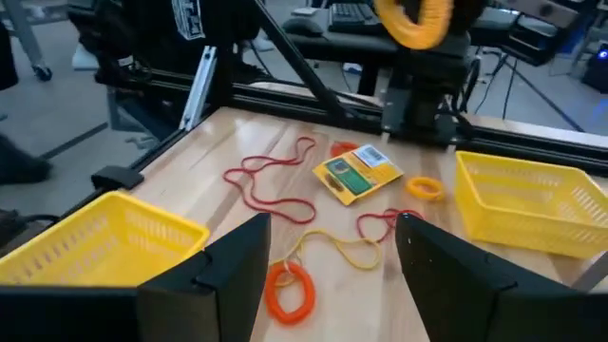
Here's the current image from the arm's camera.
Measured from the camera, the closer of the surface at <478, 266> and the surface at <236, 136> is the surface at <478, 266>.
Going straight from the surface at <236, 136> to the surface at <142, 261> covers 25.9cm.
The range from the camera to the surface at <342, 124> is 54.6cm.
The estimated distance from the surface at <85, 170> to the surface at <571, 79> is 534.3cm.
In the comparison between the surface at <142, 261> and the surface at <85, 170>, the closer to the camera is the surface at <142, 261>.
